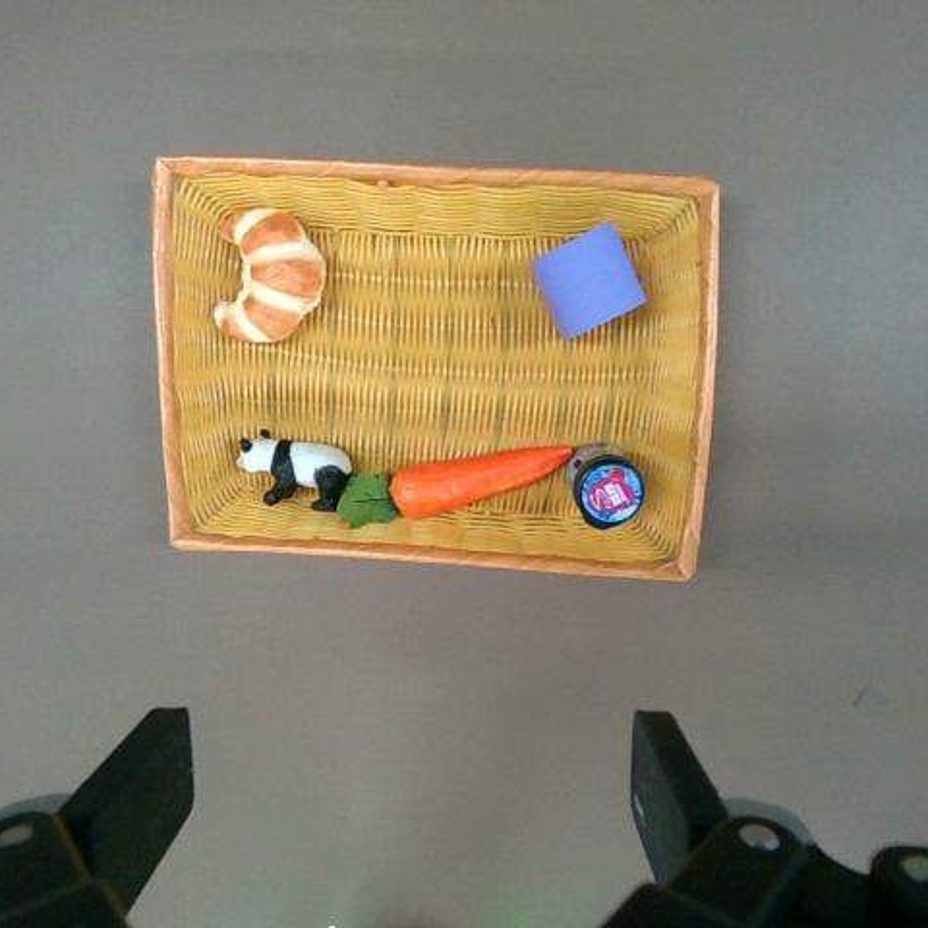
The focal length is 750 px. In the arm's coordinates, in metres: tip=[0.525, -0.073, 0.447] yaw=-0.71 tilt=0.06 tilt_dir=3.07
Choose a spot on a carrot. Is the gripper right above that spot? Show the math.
Carrot: pixel (437, 488)
Going straight down, the gripper lands at: (473, 484)
Offset right in the picture ≈ -0.029 m
Offset up in the picture ≈ -0.002 m
Picture right, in the arm's axes = (cos(yaw), sin(yaw)) = (cos(-0.71), sin(-0.71)) = (0.758, -0.652)
Picture up, in the arm's axes = (-sin(yaw), cos(yaw)) = (0.652, 0.758)
Move = offset right · picture right + offset up · picture up = -0.029 · (0.758, -0.652) + (-0.002) · (0.652, 0.758) = (-0.023, 0.017) m
New position = tip + move = (0.525, -0.073) + (-0.023, 0.017) = (0.502, -0.056) m
Length of the move = √((-0.023)² + 0.017²) = 0.029 m
Lined up (within 0.02 m)? 0.029 ≥ 0.02, so no
